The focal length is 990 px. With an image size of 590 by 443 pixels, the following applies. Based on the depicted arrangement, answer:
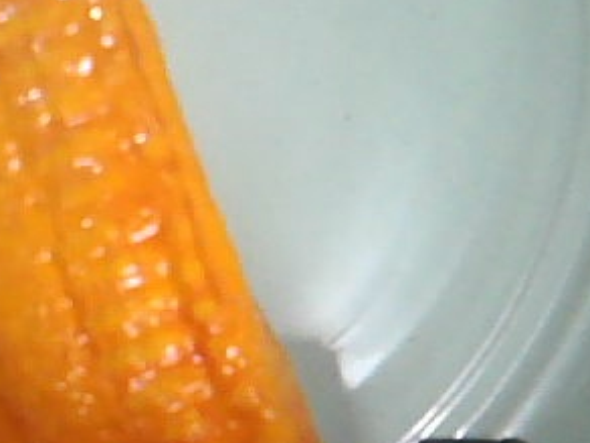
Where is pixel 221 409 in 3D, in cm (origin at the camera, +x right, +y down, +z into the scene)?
(-0.8, 2.0, 10.2)

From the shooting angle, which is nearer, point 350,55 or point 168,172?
point 168,172

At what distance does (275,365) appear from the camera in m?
0.11

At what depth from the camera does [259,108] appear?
14.4 cm

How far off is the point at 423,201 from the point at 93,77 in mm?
65

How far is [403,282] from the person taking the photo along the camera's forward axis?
148 mm

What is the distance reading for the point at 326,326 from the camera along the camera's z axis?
0.14 meters

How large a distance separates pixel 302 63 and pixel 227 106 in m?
0.01

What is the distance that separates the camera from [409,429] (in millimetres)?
146

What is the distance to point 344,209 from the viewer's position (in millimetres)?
147

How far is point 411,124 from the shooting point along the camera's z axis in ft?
0.49

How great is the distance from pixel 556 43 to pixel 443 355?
4.8 cm

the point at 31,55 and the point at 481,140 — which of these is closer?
the point at 31,55

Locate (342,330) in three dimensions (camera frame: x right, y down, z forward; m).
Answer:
(0.007, 0.016, 0.145)

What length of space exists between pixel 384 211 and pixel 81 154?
6.1 cm

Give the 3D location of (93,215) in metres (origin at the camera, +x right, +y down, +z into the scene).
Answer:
(-0.020, -0.001, 0.098)

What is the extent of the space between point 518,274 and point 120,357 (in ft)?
0.24

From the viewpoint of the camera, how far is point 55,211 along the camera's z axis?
0.319 ft

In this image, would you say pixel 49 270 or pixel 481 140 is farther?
pixel 481 140

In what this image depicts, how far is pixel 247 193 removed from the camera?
143 millimetres

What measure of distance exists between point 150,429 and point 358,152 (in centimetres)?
6.2
